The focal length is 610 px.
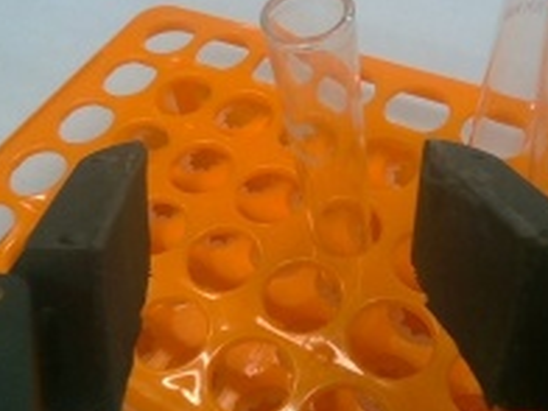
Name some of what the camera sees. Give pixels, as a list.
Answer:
- clear glass test tube [322, 99]

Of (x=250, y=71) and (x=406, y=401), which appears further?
(x=250, y=71)

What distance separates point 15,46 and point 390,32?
0.184 m

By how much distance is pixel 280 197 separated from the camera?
6.42 inches

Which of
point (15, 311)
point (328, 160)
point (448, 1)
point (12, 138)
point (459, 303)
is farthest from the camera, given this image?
point (448, 1)

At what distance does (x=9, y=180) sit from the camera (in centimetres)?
17.7

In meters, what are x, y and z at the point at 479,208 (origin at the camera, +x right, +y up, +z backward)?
(0.028, 0.000, -0.085)

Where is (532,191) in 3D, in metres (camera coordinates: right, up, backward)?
(0.036, 0.002, -0.086)

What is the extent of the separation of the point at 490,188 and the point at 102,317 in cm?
5.5

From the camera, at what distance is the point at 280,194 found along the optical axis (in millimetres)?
163

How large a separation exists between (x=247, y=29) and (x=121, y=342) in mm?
147

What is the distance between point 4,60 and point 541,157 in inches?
10.21

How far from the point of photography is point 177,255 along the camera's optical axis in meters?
0.153

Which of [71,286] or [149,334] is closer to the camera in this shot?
[71,286]

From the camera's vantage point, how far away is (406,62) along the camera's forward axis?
25.9cm

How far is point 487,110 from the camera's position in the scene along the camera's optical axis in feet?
0.533

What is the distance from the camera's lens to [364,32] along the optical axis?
274 millimetres

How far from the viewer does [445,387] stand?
0.127 meters
